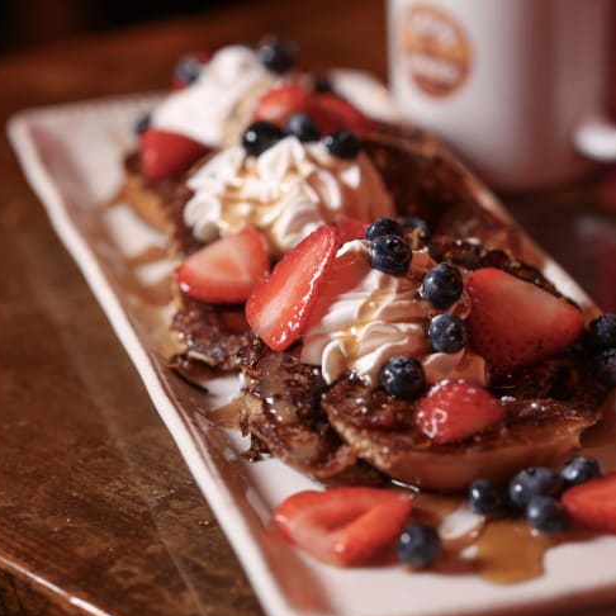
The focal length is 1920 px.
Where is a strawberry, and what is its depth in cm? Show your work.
Location: (344, 521)
Edge pixels: (276, 525), (407, 517)
Span in pixels = √((407 − 276)² + (525 − 517)²) = 131 px
Actual span ≈ 3.1 cm
Distance from the camera = focal length × actual span / span in pixels = 1920 × 3.1 / 131 = 45.4 cm
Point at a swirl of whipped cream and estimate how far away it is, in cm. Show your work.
Location: (283, 193)
Edge pixels: (189, 200), (384, 188)
Span in pixels = √((384 − 189)² + (200 − 188)²) = 195 px
Actual span ≈ 5.9 cm
Distance from the camera = focal length × actual span / span in pixels = 1920 × 5.9 / 195 = 58.1 cm
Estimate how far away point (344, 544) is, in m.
0.451
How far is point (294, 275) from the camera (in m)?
0.513
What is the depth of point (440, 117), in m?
0.674
